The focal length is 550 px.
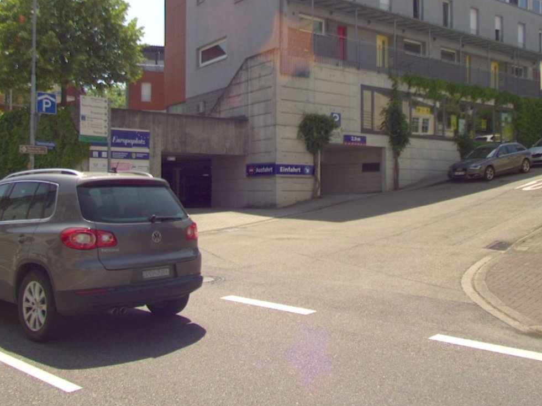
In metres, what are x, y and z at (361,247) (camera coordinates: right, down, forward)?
(1.86, 0.89, 11.68)

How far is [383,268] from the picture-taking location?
31.4 ft

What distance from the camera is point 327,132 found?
72.5ft

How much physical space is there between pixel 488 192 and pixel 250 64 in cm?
1030

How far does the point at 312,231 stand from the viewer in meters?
14.1

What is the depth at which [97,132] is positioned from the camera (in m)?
17.2

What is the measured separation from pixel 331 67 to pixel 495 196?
828 cm

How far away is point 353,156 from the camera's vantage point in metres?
27.3

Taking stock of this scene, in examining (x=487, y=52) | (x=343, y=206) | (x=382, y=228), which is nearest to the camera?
(x=382, y=228)

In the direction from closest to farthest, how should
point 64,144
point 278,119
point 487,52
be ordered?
point 64,144 < point 278,119 < point 487,52

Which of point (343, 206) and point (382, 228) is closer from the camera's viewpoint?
point (382, 228)

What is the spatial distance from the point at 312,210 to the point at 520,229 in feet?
24.5

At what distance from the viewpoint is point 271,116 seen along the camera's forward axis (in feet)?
70.2

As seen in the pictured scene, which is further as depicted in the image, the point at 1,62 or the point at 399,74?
the point at 399,74

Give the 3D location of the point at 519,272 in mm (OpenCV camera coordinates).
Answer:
(3830, 1029, 8845)

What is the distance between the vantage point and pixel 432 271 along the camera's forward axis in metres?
9.11

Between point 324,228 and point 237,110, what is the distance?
10193 mm

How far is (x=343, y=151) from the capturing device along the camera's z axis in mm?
27830

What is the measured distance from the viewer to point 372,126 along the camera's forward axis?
24.5 m

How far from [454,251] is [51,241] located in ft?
26.5

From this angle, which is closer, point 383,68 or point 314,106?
point 314,106

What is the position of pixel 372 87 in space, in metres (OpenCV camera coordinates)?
(4.48, -4.98, 24.62)

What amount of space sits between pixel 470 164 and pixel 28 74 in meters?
17.9
